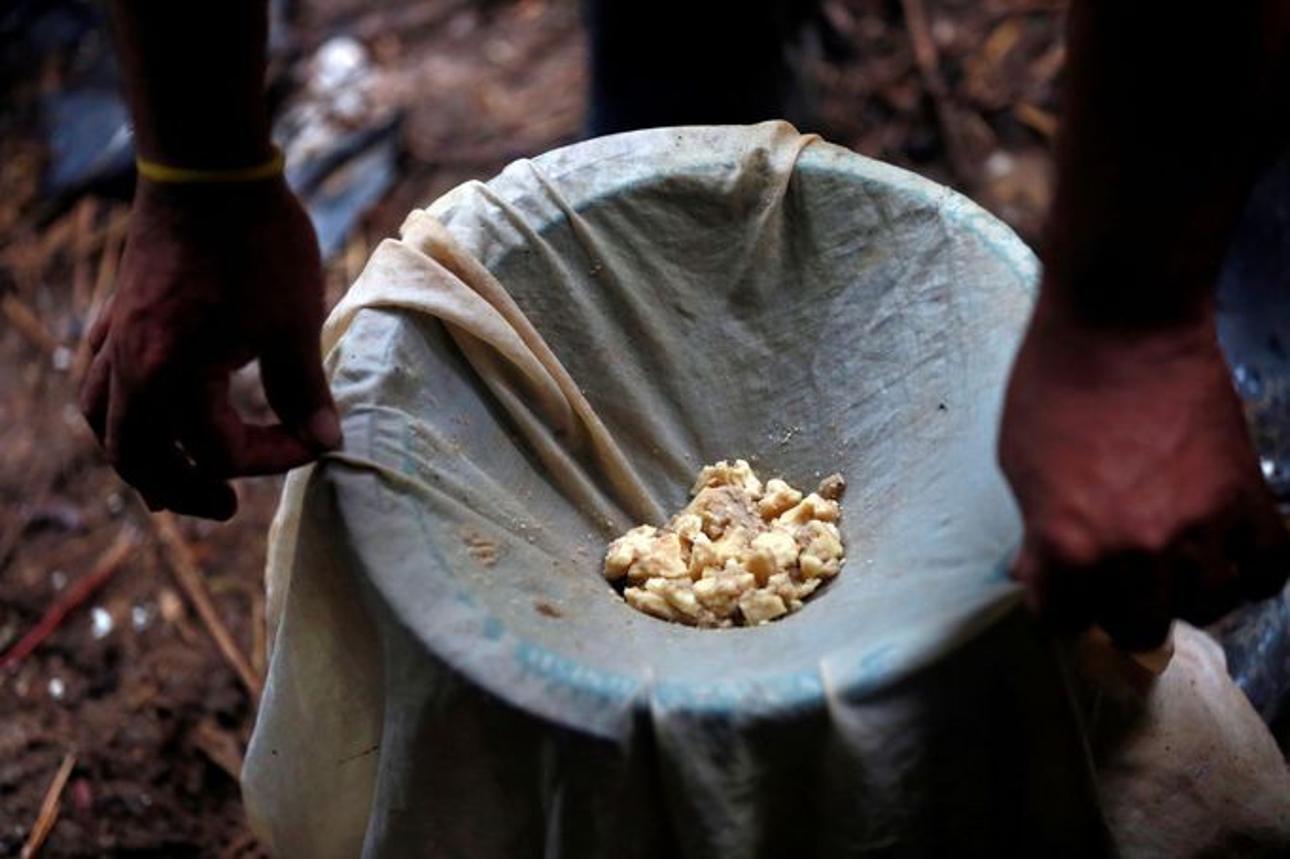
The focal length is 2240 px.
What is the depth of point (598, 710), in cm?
82.4
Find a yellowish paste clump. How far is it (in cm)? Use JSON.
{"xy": [732, 551], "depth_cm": 97.3}
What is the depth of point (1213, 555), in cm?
79.1
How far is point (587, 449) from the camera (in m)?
1.019
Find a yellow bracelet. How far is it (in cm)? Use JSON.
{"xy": [210, 173], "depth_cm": 86.2}
